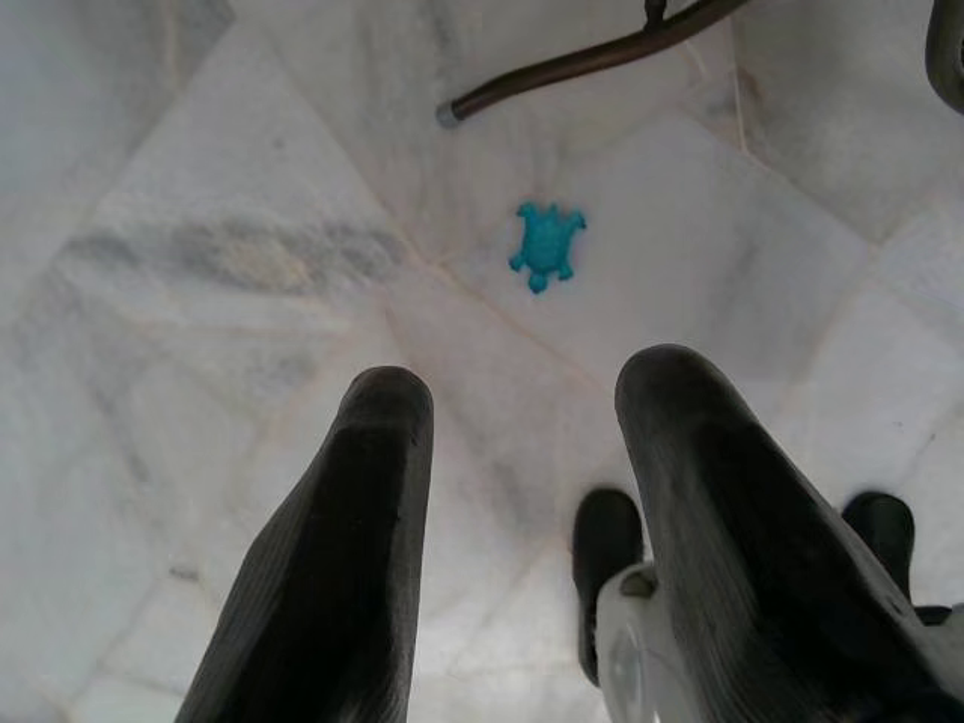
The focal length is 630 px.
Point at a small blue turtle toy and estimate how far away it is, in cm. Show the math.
Pixel: (550, 229)
Edge pixels: (539, 292), (553, 204)
Size in the image = √((553 − 539)² + (292 − 204)²) = 89 px
True size ≈ 9.2 cm
Distance from the camera = focal length × true size / size in the image = 630 × 9.2 / 89 = 65.1 cm
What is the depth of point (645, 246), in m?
0.643
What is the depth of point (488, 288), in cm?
65.1
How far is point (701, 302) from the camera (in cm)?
63.9
